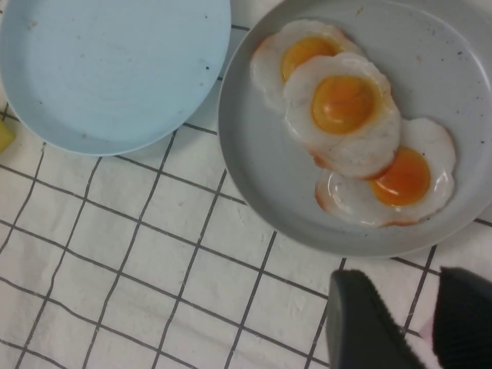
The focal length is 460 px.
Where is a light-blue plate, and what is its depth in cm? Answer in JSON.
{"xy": [110, 63], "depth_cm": 36.3}
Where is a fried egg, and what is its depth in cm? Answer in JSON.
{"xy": [392, 200], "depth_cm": 29.6}
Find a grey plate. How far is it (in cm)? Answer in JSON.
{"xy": [431, 42], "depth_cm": 30.9}
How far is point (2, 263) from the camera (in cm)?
36.3
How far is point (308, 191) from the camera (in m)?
0.315
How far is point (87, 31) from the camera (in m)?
0.371
